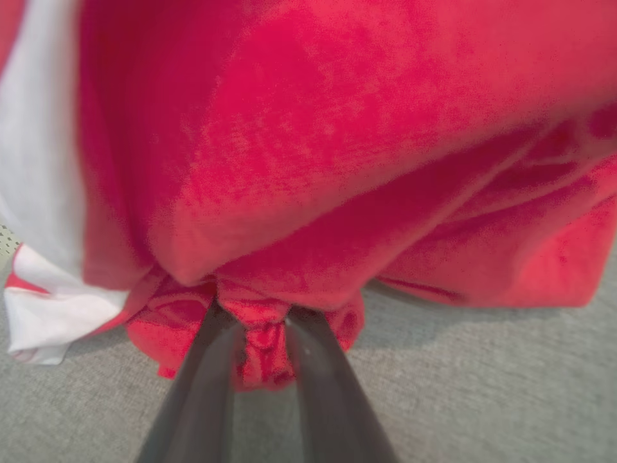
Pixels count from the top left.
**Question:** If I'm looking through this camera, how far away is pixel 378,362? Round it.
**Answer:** 0.10 m

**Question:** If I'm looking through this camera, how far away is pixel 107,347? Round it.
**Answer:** 0.10 m

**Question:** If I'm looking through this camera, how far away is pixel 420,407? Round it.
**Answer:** 0.10 m

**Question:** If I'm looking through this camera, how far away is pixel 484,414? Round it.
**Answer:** 0.10 m

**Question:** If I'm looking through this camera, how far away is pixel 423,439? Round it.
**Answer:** 0.09 m

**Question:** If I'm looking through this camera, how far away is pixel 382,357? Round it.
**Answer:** 0.10 m

